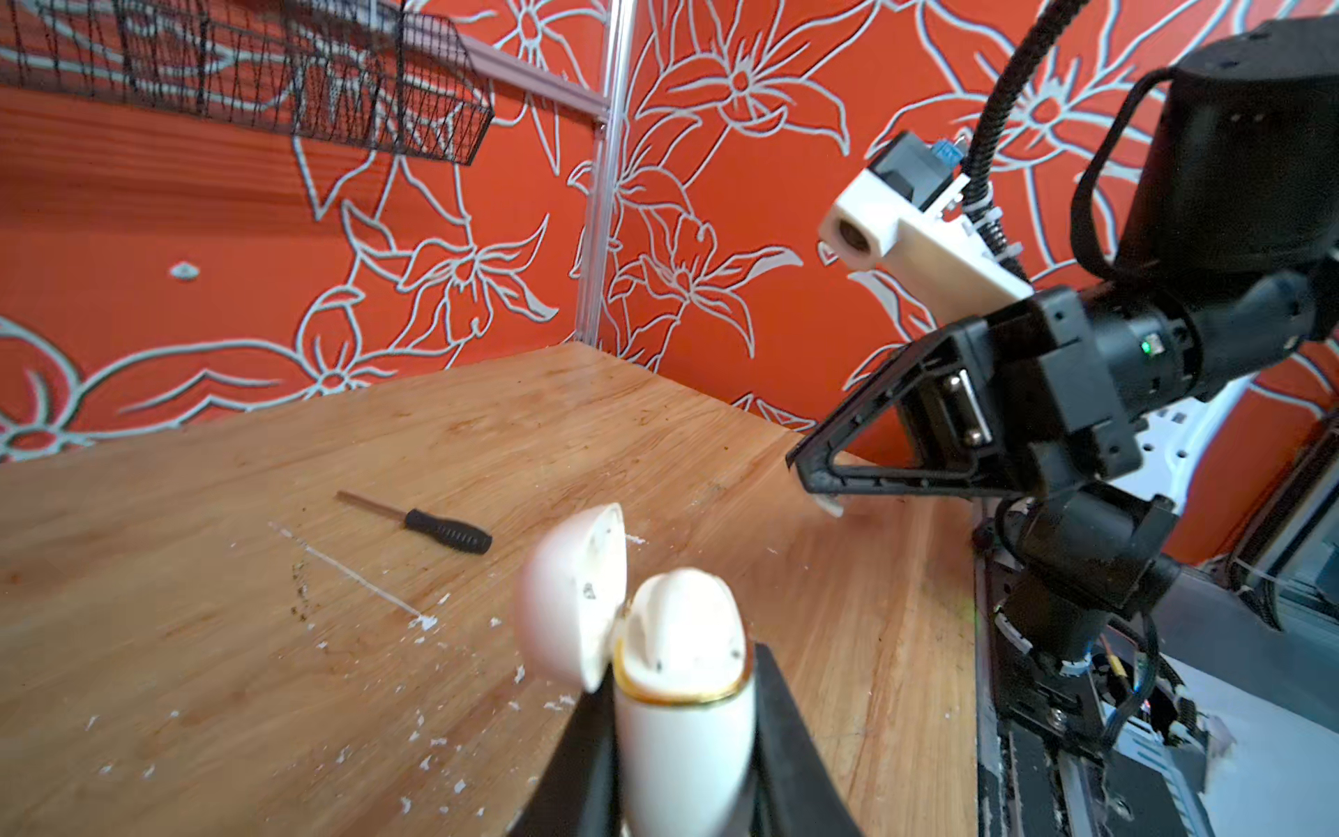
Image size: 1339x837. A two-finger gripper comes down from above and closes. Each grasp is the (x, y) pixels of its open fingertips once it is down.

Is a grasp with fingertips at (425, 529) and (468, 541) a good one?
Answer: No

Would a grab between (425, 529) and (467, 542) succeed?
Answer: No

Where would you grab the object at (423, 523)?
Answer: [[419, 555], [478, 520]]

